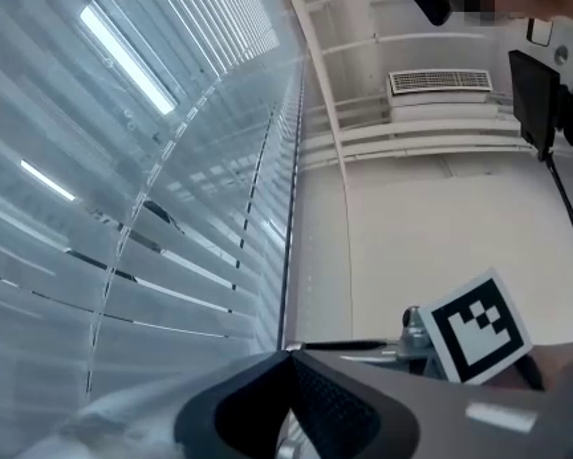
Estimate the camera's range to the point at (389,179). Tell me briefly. The point at (389,179) is at a depth of 182.4 cm.
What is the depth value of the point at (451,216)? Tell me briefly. The camera is separated from the point at (451,216) by 144.7 cm.
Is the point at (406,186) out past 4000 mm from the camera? No
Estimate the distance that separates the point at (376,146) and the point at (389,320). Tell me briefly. Going straight from the point at (376,146) to the point at (389,320) covers 143.4 cm.
